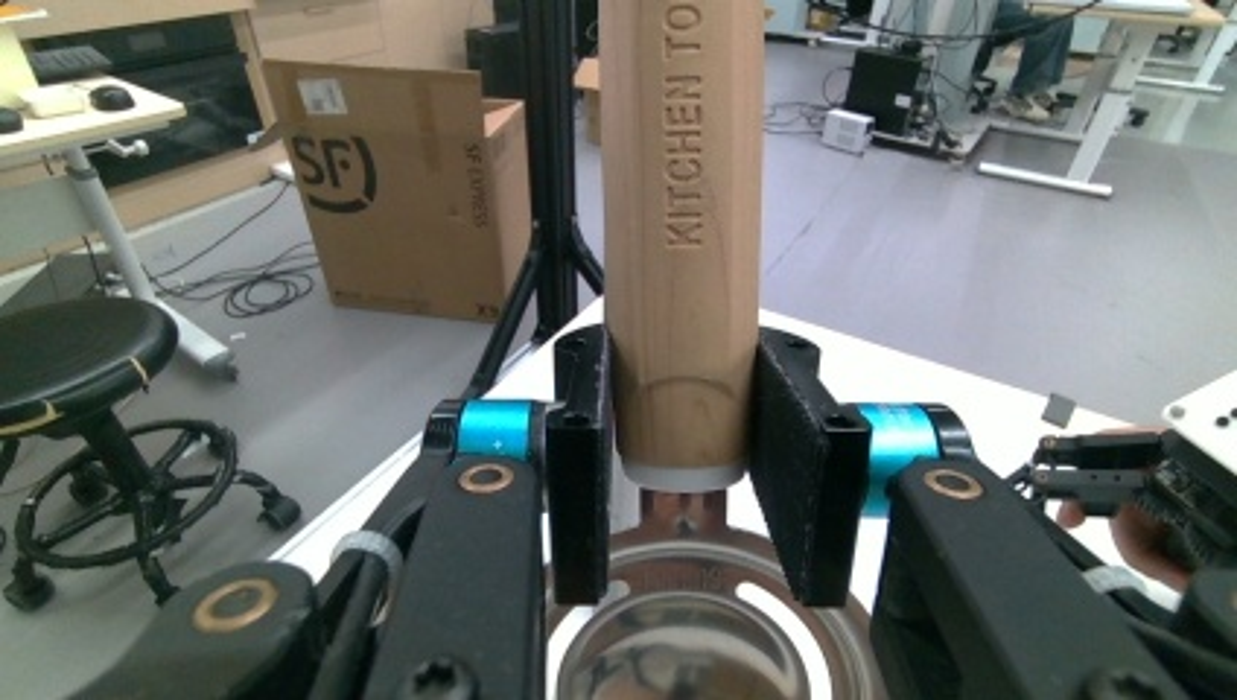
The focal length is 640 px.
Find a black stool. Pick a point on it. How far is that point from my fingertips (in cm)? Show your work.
Where the fingertips would meet: at (672, 392), depth ≈ 11.4 cm
Black stool: at (88, 348), depth ≈ 89.6 cm
Forward = object depth − fingertip depth = 89.6 − 11.4 = 78.2 cm
Right of the fingertips ≈ -76.6 cm
Down from the fingertips ≈ -1.0 cm
Straight-line distance = √(forward² + right² + down²) = √(78.2² + (-76.6)² + (-1.0)²) = 109.5 cm
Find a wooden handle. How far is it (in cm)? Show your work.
Position in the image: (681, 56)
Edge pixels: (608, 246), (757, 246)
Size in pixels = 757 − 608 = 149 px
Physical size ≈ 2.1 cm
Distance from the camera = focal length × physical size ÷ size in pixels = 640 × 2.1 ÷ 149 = 9.0 cm
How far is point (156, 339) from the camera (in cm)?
93.4
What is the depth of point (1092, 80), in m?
3.094
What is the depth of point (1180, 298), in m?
1.966
